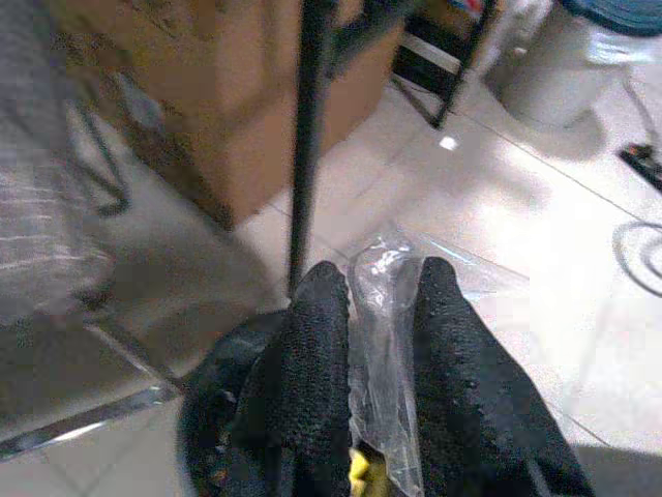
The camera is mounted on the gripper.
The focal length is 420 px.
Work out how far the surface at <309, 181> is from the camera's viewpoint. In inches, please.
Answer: 19.0 in
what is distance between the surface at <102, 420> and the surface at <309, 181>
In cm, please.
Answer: 44.9 cm
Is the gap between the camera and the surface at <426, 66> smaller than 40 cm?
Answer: no
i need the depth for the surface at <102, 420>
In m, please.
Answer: 0.592 m
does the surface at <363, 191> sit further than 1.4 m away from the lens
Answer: no
